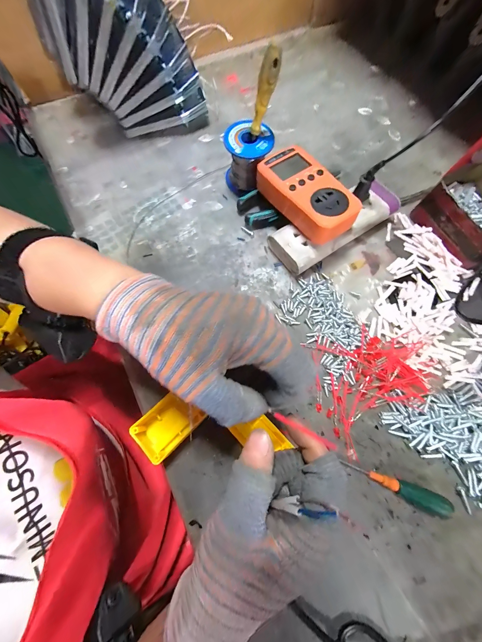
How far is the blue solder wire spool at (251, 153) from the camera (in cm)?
32.9
